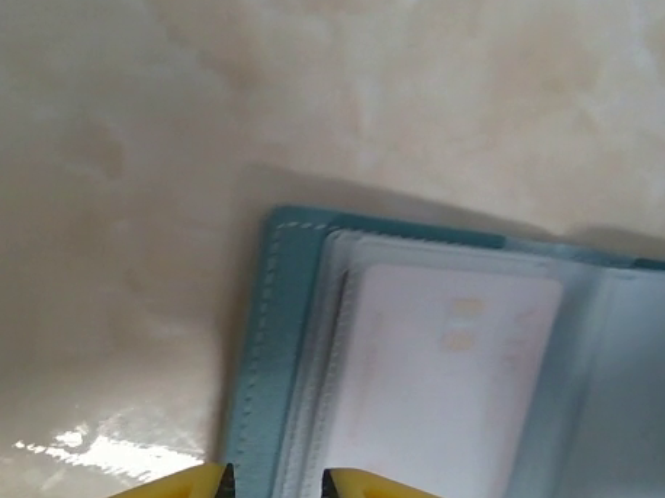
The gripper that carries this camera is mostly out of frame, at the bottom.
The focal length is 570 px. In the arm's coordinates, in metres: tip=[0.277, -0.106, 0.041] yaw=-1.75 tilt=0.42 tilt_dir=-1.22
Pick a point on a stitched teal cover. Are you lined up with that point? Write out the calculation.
Stitched teal cover: pixel (295, 230)
Where the gripper would land: (238, 428)
Gap right in the picture ≈ 0.011 m
Gap up in the picture ≈ 0.040 m
Picture right, in the arm's axes = (cos(yaw), sin(yaw)) = (cos(-1.75), sin(-1.75)) = (-0.178, -0.984)
Picture up, in the arm's axes = (-sin(yaw), cos(yaw)) = (0.984, -0.178)
Move = gap right × picture right + gap up × picture up = 0.011 × (-0.178, -0.984) + 0.040 × (0.984, -0.178) = (0.037, -0.018) m
New position = tip + move = (0.277, -0.106) + (0.037, -0.018) = (0.314, -0.124) m
Length of the move = √(0.037² + (-0.018)²) = 0.041 m
Lined up (within 0.02 m)? 0.041 ≥ 0.02, so no
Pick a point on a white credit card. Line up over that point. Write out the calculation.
White credit card: pixel (427, 392)
Where the gripper would land: (238, 428)
Gap right in the picture ≈ 0.043 m
Gap up in the picture ≈ 0.002 m
Picture right, in the arm's axes = (cos(yaw), sin(yaw)) = (cos(-1.75), sin(-1.75)) = (-0.178, -0.984)
Picture up, in the arm's axes = (-sin(yaw), cos(yaw)) = (0.984, -0.178)
Move = gap right × picture right + gap up × picture up = 0.043 × (-0.178, -0.984) + 0.002 × (0.984, -0.178) = (-0.006, -0.043) m
New position = tip + move = (0.277, -0.106) + (-0.006, -0.043) = (0.271, -0.149) m
Length of the move = √((-0.006)² + (-0.043)²) = 0.043 m
Lined up already (within 0.02 m)? 0.043 ≥ 0.02, so no
